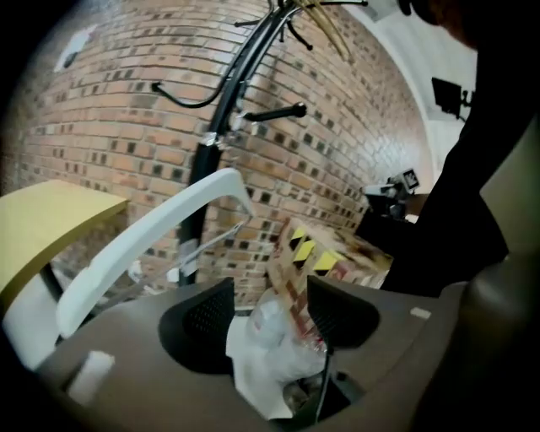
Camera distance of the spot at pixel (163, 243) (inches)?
Approximately 17.9 in
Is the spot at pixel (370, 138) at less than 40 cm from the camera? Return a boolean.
False
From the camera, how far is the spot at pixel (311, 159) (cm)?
Approximately 53.2 cm
